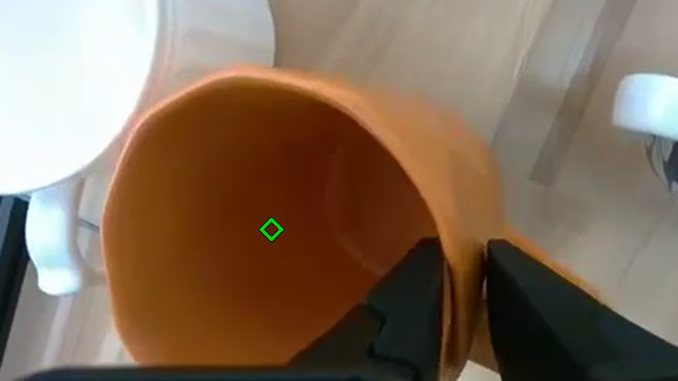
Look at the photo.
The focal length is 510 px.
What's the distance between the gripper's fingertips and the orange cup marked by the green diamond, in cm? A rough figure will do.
That's about 8 centimetres.

